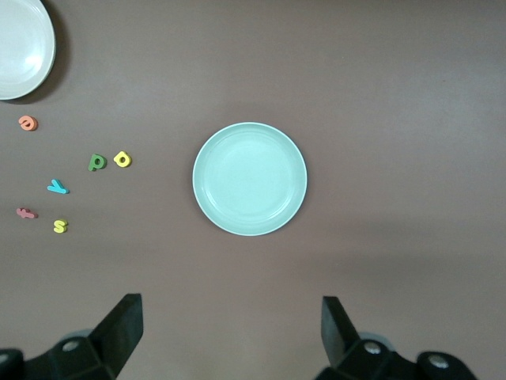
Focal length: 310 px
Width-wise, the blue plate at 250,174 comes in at 0.196 m.
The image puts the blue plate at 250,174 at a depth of 0.552 m.
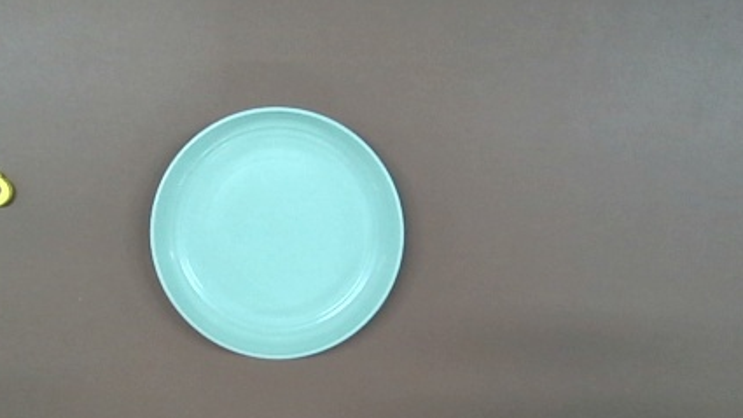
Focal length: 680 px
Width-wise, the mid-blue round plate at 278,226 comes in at 0.197 m.
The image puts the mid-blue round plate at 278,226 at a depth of 0.551 m.
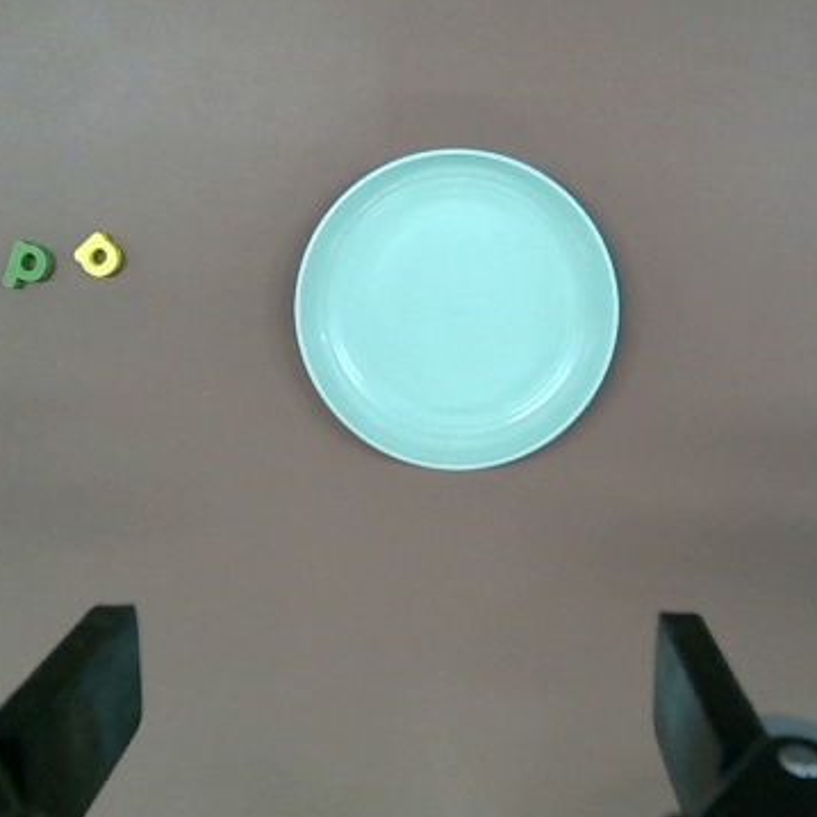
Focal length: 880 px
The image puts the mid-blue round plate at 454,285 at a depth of 0.561 m.
